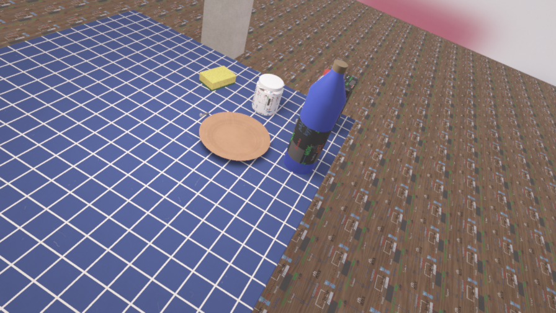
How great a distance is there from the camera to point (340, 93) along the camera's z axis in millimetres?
691

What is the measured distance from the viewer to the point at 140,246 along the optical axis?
1.989ft

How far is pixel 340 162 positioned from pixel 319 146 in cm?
132.7

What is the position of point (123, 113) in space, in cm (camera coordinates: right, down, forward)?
(-41.3, -11.3, 84.2)

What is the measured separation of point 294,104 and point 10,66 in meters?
0.82

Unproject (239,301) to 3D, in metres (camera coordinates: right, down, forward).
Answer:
(-0.071, 0.267, 0.581)

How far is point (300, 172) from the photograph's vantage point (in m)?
0.84

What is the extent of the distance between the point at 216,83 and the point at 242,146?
0.27 m

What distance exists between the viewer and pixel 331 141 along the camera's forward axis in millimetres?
984

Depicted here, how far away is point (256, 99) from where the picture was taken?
96.2 centimetres

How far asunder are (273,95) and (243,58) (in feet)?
6.30

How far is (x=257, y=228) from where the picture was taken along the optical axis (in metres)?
0.70

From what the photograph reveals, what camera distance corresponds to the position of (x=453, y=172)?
231.0 cm

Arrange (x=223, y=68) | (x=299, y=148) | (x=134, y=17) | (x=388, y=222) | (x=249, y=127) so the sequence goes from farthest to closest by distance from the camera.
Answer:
(x=388, y=222), (x=134, y=17), (x=223, y=68), (x=249, y=127), (x=299, y=148)

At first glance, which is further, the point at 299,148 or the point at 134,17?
the point at 134,17

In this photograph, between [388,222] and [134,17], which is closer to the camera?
[134,17]

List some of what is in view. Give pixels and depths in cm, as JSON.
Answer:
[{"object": "bottle", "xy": [316, 120], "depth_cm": 72.3}, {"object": "sponge", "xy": [217, 78], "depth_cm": 100.9}, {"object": "jar", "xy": [267, 94], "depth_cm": 93.1}, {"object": "plate", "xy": [234, 136], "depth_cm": 88.4}]

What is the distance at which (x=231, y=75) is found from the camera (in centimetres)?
104.2
